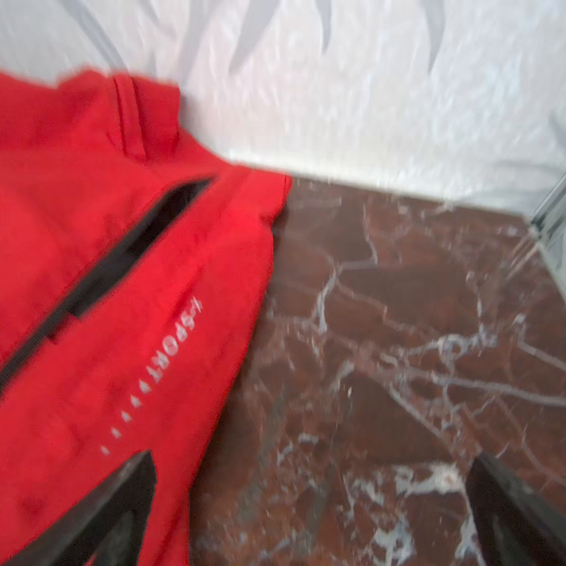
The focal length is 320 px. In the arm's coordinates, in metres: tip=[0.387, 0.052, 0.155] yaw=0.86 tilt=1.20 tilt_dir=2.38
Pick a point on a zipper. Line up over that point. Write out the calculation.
Zipper: pixel (128, 250)
Going straight down, the gripper lands at: (278, 531)
Error right in the picture ~ -0.130 m
Error up in the picture ~ 0.164 m
Picture right, in the arm's axes = (cos(yaw), sin(yaw)) = (cos(0.86), sin(0.86)) = (0.652, 0.758)
Picture up, in the arm's axes = (-sin(yaw), cos(yaw)) = (-0.758, 0.652)
Move = error right * picture right + error up * picture up = -0.130 * (0.652, 0.758) + 0.164 * (-0.758, 0.652) = (-0.209, 0.008) m
New position = tip + move = (0.387, 0.052) + (-0.209, 0.008) = (0.178, 0.060) m
Distance to move = sqrt((-0.209)**2 + 0.008**2) = 0.209 m
Lined up already (within 0.02 m)? 0.209 >= 0.02, so no
